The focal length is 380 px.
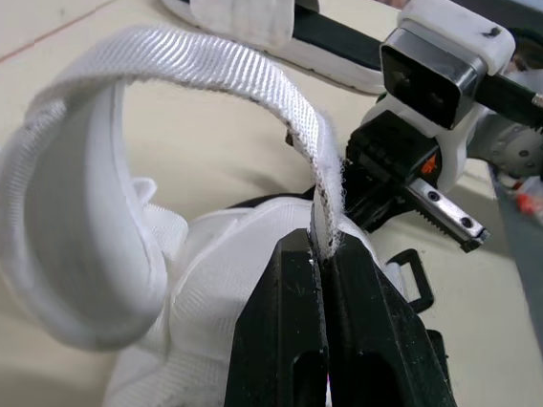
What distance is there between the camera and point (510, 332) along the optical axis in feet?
0.70

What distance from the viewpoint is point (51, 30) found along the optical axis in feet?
1.03

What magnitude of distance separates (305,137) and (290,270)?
0.03 metres

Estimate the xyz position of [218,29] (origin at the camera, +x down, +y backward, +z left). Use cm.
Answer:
(-16.8, -36.7, 5.1)

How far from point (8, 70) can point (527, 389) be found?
1.231 ft

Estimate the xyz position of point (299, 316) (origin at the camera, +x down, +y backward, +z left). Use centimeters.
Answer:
(1.9, -6.2, -0.5)

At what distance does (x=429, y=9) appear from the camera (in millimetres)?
154

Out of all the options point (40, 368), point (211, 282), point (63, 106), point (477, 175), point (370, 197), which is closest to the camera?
point (63, 106)

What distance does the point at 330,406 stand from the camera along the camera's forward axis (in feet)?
0.21

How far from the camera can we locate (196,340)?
94mm

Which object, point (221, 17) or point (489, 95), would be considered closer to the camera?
point (489, 95)

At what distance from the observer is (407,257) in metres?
0.17

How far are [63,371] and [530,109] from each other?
208 millimetres

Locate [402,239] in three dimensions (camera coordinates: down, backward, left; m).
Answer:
(0.024, -0.245, -0.086)

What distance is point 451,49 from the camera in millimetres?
148

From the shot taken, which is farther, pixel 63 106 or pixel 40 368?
pixel 40 368

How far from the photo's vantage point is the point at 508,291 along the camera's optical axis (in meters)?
0.24

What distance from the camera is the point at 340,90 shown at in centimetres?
36.5

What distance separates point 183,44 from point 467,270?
0.24 m

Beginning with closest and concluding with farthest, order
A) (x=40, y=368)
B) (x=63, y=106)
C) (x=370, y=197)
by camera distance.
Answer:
(x=63, y=106) → (x=40, y=368) → (x=370, y=197)

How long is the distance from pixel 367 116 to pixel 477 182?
16.4cm

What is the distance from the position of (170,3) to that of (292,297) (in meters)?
0.39
